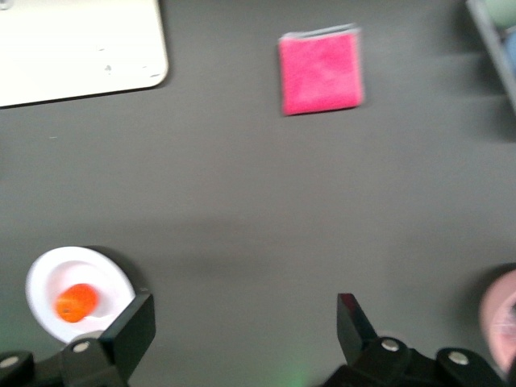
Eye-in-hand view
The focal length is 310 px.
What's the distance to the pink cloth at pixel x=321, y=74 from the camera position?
I'd say 19.0 inches.

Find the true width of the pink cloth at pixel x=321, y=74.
Somewhere near 4.7 inches.

